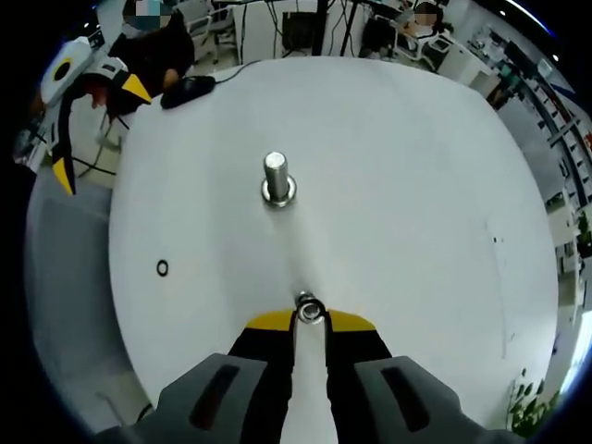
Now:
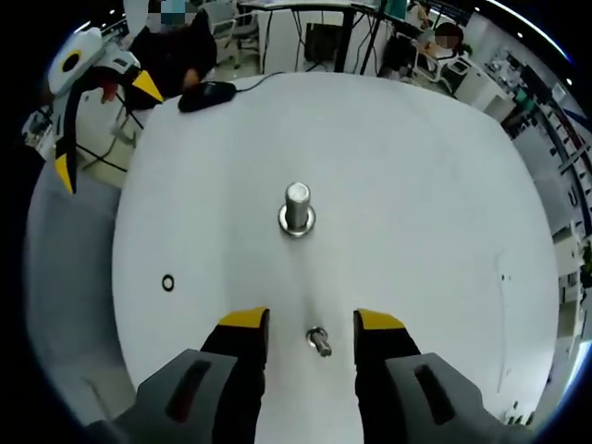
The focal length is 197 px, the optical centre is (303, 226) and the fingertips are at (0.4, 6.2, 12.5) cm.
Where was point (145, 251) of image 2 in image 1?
[140, 240]
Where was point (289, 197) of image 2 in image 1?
[266, 166]
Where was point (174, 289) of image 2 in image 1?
[169, 274]
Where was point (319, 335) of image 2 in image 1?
[309, 303]
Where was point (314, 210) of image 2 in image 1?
[294, 179]
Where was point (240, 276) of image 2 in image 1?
[230, 252]
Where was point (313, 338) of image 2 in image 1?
[303, 307]
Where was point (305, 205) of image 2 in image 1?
[284, 174]
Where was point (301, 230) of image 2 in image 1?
[283, 200]
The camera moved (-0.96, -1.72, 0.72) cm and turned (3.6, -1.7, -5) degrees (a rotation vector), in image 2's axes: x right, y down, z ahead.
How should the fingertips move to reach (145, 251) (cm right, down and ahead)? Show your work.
Same point in image 1: (140, 240)
Lens distortion: too large to triangulate
Depth by eye ~ 17.8 cm
Right of the camera ~ -18.9 cm
Down from the camera ~ 3.0 cm
Offset = (right, down, depth) - fingertips = (-18.9, 3.0, 17.8) - (0.4, 6.2, 12.5) = (-19.3, -3.2, 5.3) cm
Between the fingers? no
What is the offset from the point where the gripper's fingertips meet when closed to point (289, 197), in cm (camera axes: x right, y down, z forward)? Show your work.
Same point in image 1: (266, 166)
Lens distortion: too large to triangulate
Depth by eye ~ 13.8 cm
Right of the camera = (x - centre x) * depth / focal length = (289 - 303) * 13.8 / 197 = -1.0 cm
Down from the camera = (y - centre y) * depth / focal length = (197 - 226) * 13.8 / 197 = -2.0 cm
Offset = (right, down, depth) - fingertips = (-1.0, -2.0, 13.8) - (0.4, 6.2, 12.5) = (-1.4, -8.2, 1.3) cm
Between the fingers? no
